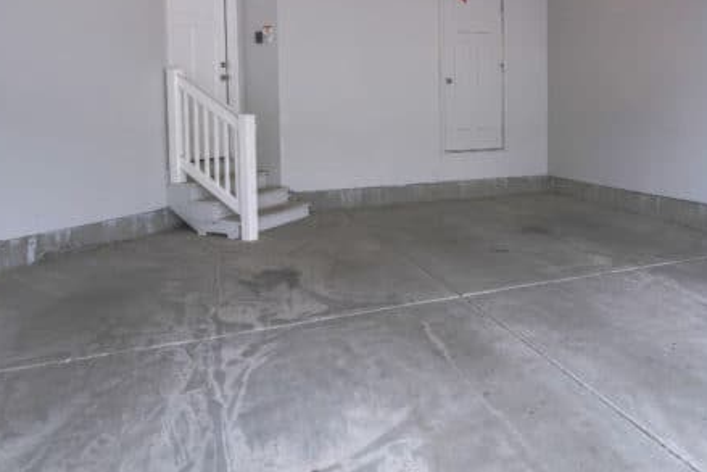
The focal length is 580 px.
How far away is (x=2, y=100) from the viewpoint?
4.39m

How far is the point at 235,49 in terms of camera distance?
6.31 meters

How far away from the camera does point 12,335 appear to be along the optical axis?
3575 millimetres

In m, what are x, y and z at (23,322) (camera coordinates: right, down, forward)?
(-1.70, 0.39, 3.74)

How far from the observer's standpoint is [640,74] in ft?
17.6

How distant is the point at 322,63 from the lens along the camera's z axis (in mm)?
6265

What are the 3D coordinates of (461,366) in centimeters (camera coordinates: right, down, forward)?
(55, 57, 280)

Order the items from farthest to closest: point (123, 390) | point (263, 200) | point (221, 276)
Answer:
1. point (263, 200)
2. point (221, 276)
3. point (123, 390)

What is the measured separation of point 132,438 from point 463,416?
1.21m

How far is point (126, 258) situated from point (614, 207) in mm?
4726

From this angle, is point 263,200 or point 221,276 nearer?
point 221,276

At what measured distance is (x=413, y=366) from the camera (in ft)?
9.36

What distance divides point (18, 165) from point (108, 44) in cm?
115

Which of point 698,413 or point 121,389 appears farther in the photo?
point 121,389

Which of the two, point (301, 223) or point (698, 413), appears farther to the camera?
point (301, 223)

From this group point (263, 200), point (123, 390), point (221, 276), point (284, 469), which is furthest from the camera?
point (263, 200)

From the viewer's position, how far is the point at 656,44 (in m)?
5.08

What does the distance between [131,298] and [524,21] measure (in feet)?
17.7

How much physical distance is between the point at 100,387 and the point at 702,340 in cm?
283

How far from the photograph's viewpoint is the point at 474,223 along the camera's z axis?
226 inches

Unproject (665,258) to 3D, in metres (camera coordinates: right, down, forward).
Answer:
(2.45, 0.17, 4.18)

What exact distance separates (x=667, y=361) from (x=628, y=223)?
3.05 metres

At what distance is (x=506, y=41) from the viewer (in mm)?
6774
